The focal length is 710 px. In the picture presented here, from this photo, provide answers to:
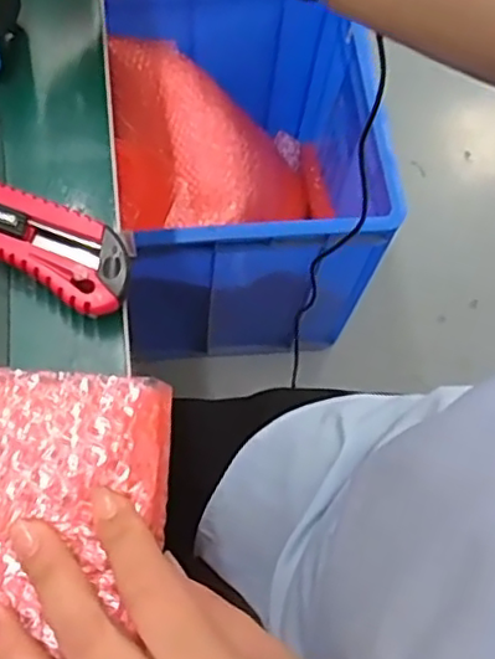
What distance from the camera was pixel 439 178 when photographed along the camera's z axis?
1245mm

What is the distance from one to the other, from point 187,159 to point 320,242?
262mm

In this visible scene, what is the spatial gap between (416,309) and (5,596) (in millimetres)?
996

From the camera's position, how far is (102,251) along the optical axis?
1.006ft

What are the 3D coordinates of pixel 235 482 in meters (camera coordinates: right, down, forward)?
(-0.011, 0.111, 0.524)

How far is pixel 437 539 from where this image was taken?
0.239 metres

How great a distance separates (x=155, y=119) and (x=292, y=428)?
585 mm

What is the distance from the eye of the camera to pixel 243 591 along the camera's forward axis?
1.704 ft

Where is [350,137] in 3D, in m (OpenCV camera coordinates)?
(0.127, -0.246, 0.928)

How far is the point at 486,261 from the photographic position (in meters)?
1.198

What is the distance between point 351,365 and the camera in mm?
1145

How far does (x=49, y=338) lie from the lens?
31.4cm

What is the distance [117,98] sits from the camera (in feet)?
3.095

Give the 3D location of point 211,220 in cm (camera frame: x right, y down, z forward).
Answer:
(-5.0, -14.3, 93.3)

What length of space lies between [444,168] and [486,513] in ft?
3.611

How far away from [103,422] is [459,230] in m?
1.055

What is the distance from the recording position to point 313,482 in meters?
0.502
